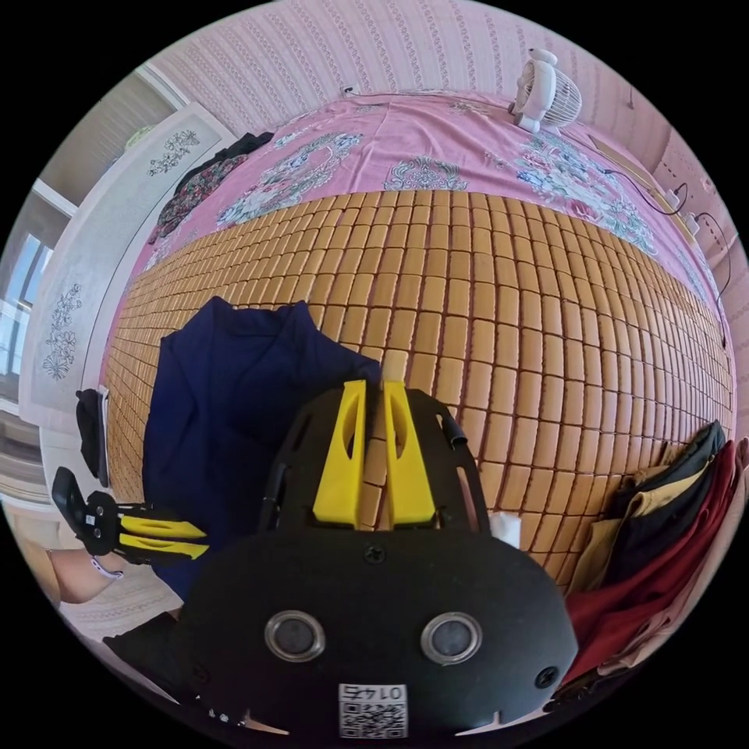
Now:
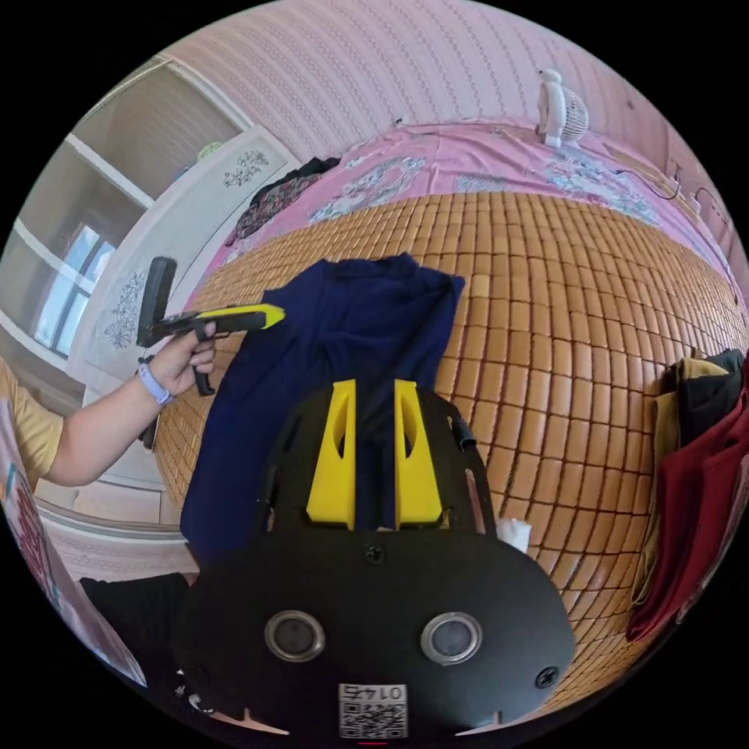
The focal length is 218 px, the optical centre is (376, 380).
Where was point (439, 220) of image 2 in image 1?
[354, 238]
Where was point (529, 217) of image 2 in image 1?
[485, 237]
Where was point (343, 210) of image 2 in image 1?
[252, 210]
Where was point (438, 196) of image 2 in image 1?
[362, 195]
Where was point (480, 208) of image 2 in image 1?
[415, 218]
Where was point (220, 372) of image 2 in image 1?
[142, 428]
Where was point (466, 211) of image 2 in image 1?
[394, 224]
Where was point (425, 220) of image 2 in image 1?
[336, 238]
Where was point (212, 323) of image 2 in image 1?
moved
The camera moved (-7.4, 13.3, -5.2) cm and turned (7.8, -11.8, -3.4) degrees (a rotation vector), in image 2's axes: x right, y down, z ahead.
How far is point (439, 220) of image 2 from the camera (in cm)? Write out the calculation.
Match in image 1: (354, 238)
Lens distortion: too large to triangulate
Estimated depth ≈ 30.0 cm
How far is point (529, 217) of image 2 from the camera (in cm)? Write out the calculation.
Match in image 1: (485, 237)
Lens distortion: too large to triangulate
Estimated depth ≈ 23.2 cm
